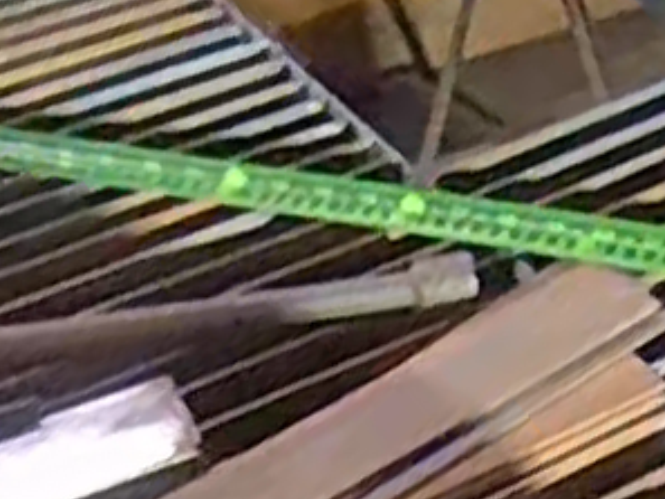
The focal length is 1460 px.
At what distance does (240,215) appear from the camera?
80.3cm

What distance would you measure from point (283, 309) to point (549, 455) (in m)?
0.159

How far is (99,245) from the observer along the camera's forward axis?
2.698 feet

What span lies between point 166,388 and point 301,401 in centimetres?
7.4

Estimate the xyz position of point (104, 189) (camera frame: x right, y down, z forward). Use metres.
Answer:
(-0.124, -0.032, 0.822)

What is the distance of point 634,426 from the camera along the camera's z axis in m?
0.634

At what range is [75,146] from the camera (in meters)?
0.830

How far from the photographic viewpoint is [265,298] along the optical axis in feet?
2.316

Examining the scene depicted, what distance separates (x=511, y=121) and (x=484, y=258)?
1944mm

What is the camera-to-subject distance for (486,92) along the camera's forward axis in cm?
261.9

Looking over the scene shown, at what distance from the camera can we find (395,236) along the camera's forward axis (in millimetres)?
763

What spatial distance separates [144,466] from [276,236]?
20.6cm

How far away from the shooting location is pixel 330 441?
618 mm

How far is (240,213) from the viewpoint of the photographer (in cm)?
80.3

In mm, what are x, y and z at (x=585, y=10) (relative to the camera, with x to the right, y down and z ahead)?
(396, -374, 2296)

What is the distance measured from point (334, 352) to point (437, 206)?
0.102m

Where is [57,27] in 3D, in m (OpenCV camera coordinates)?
(-0.186, -0.150, 1.042)

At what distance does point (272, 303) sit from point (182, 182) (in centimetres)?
13.0
